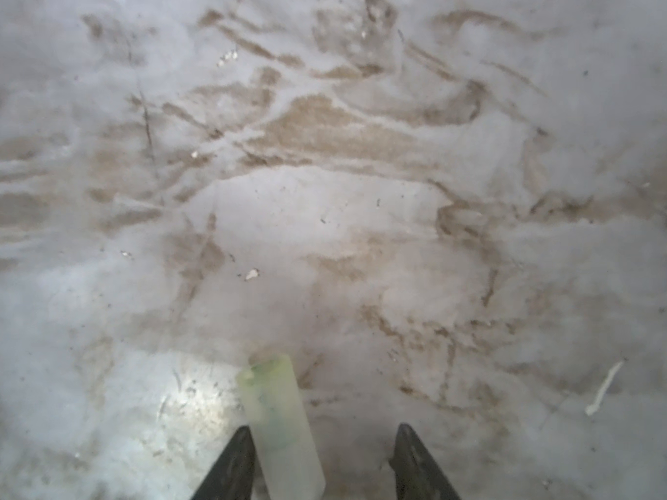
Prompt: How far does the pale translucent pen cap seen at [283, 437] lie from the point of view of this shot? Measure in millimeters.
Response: 94 millimeters.

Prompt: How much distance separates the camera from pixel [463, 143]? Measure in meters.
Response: 0.098 meters.

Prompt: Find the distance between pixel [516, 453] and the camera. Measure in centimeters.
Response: 9.9 centimeters.

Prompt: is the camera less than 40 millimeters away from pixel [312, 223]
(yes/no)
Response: No.

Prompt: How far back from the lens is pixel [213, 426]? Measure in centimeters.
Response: 9.5 centimeters.

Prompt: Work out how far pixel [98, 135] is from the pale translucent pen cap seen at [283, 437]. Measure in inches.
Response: 3.8 inches.

